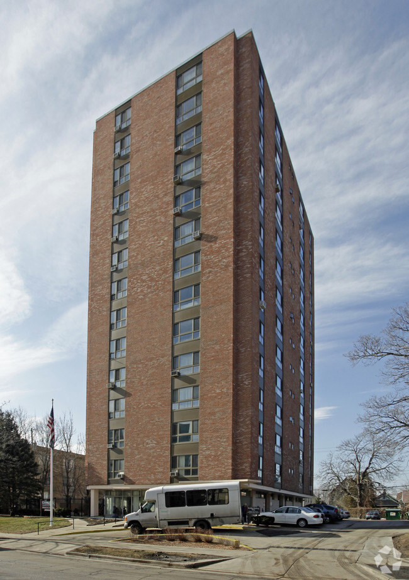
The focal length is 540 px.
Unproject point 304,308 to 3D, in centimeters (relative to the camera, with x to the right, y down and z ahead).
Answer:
(1231, 225, 6612)

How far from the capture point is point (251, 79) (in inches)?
1772

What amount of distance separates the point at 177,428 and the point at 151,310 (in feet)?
32.1

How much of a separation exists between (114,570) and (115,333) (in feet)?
103

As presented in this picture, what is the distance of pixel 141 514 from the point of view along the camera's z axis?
27203mm

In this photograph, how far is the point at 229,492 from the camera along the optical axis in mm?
26750

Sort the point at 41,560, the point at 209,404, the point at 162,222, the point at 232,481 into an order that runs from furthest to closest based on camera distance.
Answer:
the point at 162,222 → the point at 209,404 → the point at 232,481 → the point at 41,560

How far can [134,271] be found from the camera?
46594 mm

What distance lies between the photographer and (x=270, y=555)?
62.4 ft

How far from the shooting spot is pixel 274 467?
44.8 meters

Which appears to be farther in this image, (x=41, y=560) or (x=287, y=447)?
(x=287, y=447)

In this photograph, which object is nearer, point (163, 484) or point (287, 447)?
point (163, 484)

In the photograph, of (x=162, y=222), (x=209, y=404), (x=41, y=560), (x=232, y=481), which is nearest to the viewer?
(x=41, y=560)

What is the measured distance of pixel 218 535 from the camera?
26406 mm

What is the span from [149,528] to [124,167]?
33.8 m

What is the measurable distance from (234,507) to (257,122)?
32.6 m

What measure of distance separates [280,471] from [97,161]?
3428 centimetres

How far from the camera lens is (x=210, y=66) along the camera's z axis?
46375 millimetres

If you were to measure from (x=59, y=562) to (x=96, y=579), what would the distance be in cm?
514

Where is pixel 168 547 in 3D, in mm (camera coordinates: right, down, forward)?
(-1426, 10165, 21109)

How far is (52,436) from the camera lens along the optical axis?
37.0 meters

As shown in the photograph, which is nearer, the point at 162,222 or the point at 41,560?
the point at 41,560

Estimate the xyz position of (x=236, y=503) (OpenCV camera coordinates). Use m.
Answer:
(1.57, 10.59, 26.53)
